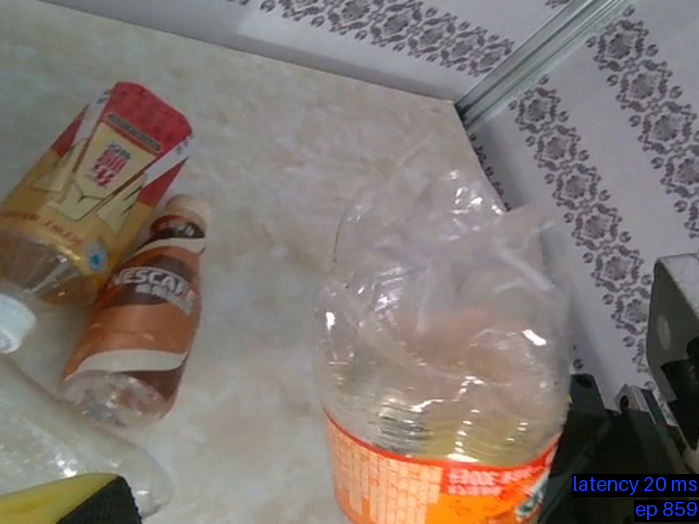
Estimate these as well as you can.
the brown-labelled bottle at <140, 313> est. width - 5.6 centimeters
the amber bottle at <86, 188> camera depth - 33.6 centimeters
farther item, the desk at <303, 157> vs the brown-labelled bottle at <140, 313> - The desk
